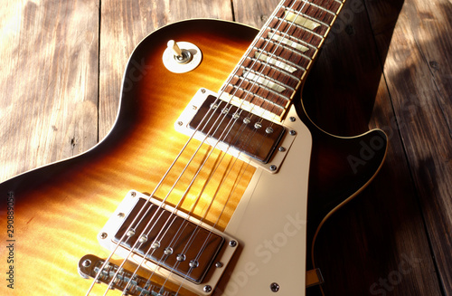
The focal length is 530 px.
1. Which of the two, the bridge humbucker pickup at pixel <171, 241> or the fret marker inlay at pixel <275, 62>, is further from the camera?
the fret marker inlay
2. What's the z-distance of the chrome pickup cover at pixel <244, 136> from the camera? Roughly is fine.
17 inches
3. What distance is the fret wire at pixel <256, 96> from the camera at? Roughly is fine.
18 inches
4. depth check: the spot at pixel <431, 1> vs the cream toggle switch washer at pixel <182, 56>, which is farther
the spot at pixel <431, 1>
5. Ranking the spot at pixel <172, 241> and the spot at pixel <84, 4> by distance from the camera, which comes out farther?
the spot at pixel <84, 4>
6. how far away is the spot at pixel <36, 127> from the camera in this shot
Roughly is fine.
20 inches
